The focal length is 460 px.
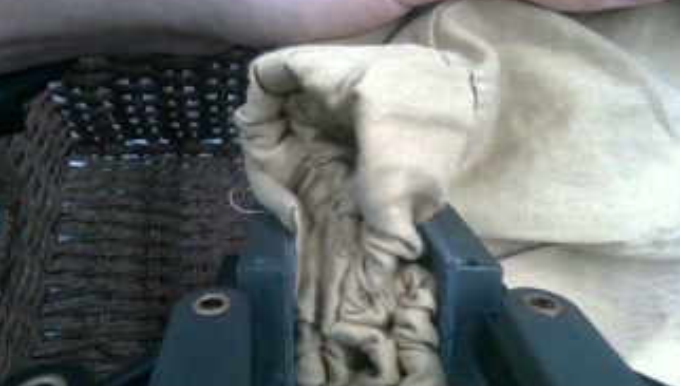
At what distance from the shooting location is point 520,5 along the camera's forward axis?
0.300 feet

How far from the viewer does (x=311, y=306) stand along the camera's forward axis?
3.43 inches

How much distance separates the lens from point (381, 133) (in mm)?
81

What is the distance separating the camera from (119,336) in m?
0.231

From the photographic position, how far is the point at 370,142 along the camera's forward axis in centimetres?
8.1

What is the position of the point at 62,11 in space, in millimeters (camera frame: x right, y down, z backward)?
(-67, -44, -106)

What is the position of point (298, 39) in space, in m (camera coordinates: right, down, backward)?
(-0.008, -0.028, -0.085)

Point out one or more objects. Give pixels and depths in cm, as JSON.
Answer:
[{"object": "basket", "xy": [121, 226], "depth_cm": 26.6}, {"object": "cloth", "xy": [362, 300], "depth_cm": 8.5}]

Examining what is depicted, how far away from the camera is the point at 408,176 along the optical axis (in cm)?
8.4

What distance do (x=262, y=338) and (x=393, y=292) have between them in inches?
1.00

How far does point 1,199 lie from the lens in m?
0.190

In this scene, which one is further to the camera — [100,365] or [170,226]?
[170,226]

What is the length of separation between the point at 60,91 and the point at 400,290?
25.3cm

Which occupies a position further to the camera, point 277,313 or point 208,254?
point 208,254

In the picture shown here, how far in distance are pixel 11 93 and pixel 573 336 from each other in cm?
15.3

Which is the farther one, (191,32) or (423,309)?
(191,32)

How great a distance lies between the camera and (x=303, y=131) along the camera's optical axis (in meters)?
0.091

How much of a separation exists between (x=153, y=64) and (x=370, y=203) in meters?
0.222
